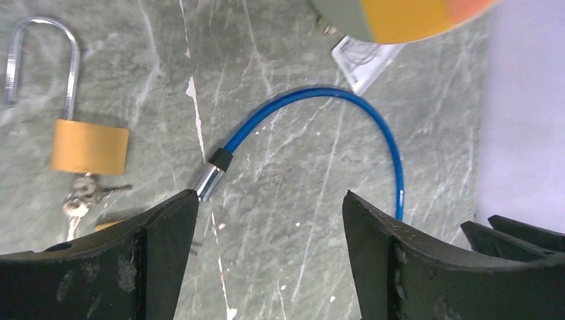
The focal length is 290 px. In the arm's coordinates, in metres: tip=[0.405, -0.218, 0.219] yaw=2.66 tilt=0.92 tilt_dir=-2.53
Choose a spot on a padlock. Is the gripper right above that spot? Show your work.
Padlock: at (88, 143)
Going straight down, the gripper lands at: (184, 160)
Offset right in the picture ~ -0.088 m
Offset up in the picture ~ 0.021 m
Picture right, in the arm's axes = (cos(yaw), sin(yaw)) = (cos(2.66), sin(2.66)) = (-0.886, 0.463)
Picture up, in the arm's axes = (-sin(yaw), cos(yaw)) = (-0.463, -0.886)
Move = offset right * picture right + offset up * picture up = -0.088 * (-0.886, 0.463) + 0.021 * (-0.463, -0.886) = (0.068, -0.059) m
Target = tip + move = (0.405, -0.218) + (0.068, -0.059) = (0.473, -0.277) m
Length of the move = sqrt(0.068**2 + (-0.059)**2) = 0.090 m
Lined up (within 0.02 m)? 0.090 >= 0.02, so no
